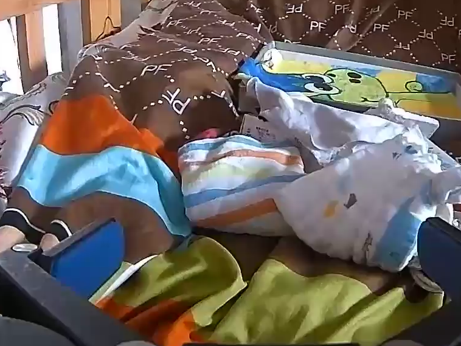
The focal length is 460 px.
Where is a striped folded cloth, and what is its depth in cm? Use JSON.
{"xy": [235, 180], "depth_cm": 37.5}
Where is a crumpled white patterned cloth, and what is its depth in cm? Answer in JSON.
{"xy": [378, 198], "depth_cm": 31.0}
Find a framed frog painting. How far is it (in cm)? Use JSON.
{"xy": [363, 86], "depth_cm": 74.7}
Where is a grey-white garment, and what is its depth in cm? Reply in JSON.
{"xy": [326, 119], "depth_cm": 44.6}
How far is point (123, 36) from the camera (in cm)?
76.3
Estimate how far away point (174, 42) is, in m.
0.67
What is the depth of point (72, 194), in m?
0.35
